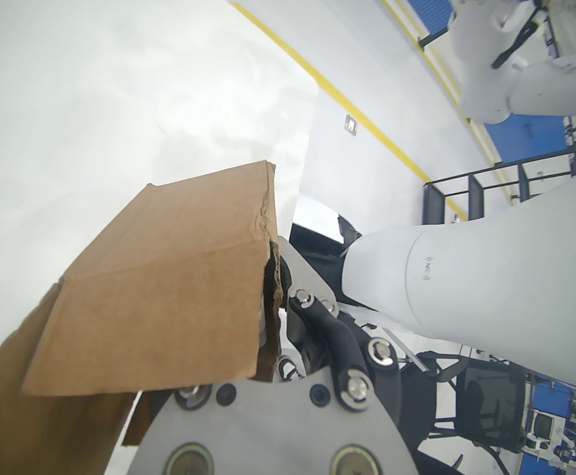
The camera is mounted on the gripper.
Query: Which is farther away in this picture, the surface at x=152, y=14 or the surface at x=486, y=386?
Result: surface at x=486, y=386
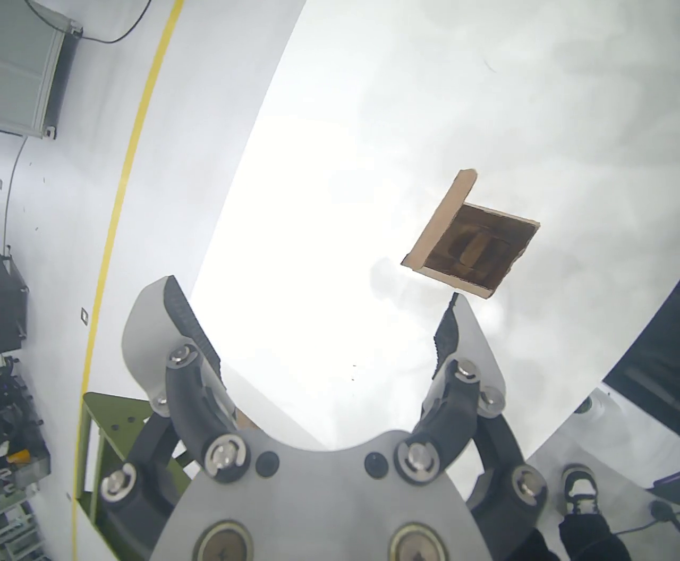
Query: Which is farther away in this picture, the surface at x=82, y=235 or the surface at x=245, y=105?
Result: surface at x=82, y=235
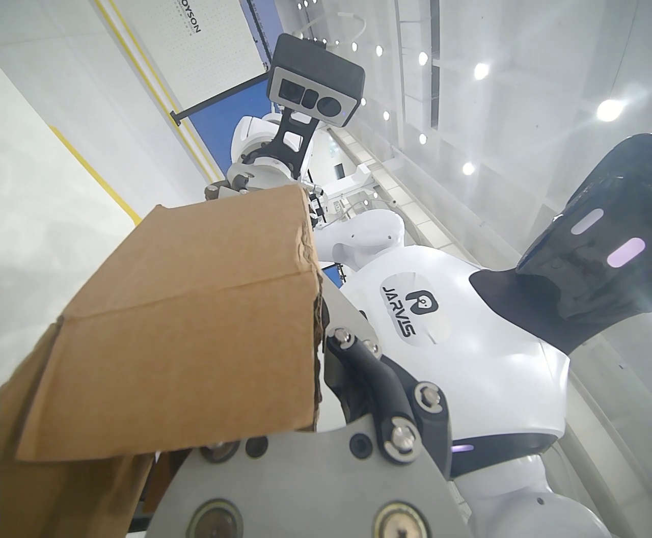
Query: Which is farther away in this picture, the surface at x=115, y=225 or the surface at x=463, y=68?
Result: surface at x=463, y=68
